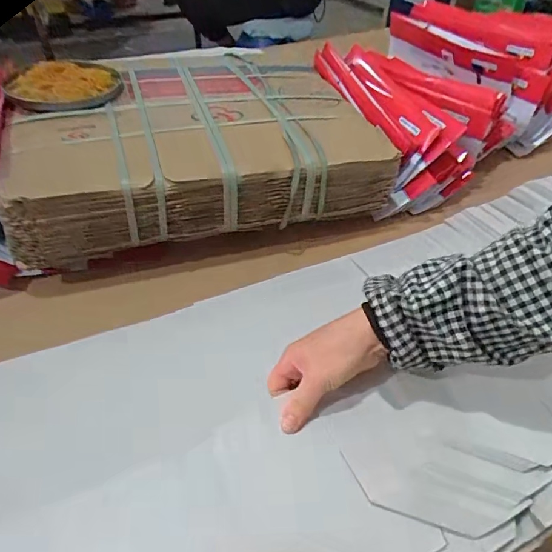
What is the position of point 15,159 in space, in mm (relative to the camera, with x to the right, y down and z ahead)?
(-310, -139, 540)

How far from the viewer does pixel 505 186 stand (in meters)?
0.84

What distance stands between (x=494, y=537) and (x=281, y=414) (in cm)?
19.5

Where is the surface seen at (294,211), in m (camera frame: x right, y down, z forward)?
(0.026, -0.088, 0.620)

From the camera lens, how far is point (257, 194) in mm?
582

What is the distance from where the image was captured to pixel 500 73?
0.82 metres

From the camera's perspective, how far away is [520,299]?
1.173 feet

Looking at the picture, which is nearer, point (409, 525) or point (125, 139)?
point (409, 525)

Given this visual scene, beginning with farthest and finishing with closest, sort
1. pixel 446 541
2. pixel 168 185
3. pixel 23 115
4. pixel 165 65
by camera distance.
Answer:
pixel 165 65, pixel 23 115, pixel 168 185, pixel 446 541

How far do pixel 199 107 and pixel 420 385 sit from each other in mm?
467

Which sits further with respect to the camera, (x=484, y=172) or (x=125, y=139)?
(x=484, y=172)

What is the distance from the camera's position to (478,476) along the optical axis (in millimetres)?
379

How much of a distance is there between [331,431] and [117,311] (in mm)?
330

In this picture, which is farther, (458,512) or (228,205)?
(228,205)

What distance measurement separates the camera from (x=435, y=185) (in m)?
0.70

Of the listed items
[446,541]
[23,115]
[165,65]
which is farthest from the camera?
[165,65]

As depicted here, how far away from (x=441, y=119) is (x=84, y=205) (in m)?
0.54

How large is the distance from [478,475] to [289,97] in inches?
22.88

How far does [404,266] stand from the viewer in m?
0.64

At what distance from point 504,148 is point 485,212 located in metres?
0.23

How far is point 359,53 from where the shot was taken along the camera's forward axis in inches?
34.94

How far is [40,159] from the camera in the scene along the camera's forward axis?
54.3cm

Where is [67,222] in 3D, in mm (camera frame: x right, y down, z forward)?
(-240, -61, 520)
